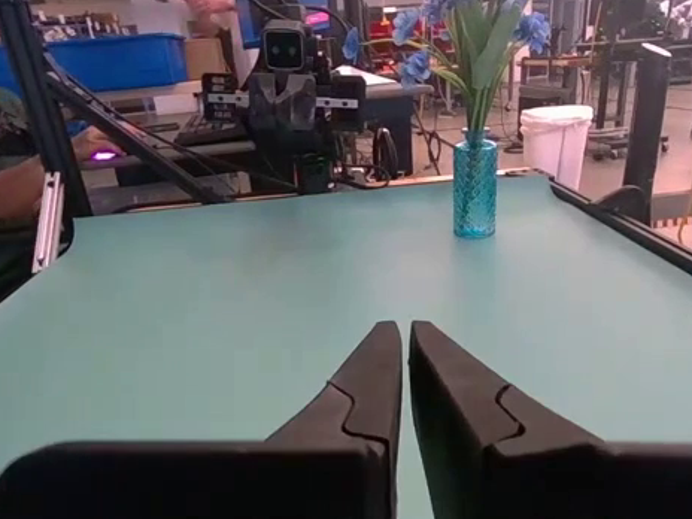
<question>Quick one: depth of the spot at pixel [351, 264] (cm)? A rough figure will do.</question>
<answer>52 centimetres</answer>
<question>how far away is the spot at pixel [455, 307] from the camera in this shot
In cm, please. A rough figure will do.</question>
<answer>43 centimetres</answer>
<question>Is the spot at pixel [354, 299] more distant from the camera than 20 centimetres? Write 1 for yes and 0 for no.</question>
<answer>1</answer>
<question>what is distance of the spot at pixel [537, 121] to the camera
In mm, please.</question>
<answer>3108 millimetres</answer>
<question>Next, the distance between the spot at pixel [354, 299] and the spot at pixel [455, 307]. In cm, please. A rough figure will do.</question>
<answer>9 centimetres</answer>
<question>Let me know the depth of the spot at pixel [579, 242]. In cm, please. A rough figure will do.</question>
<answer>53 centimetres</answer>
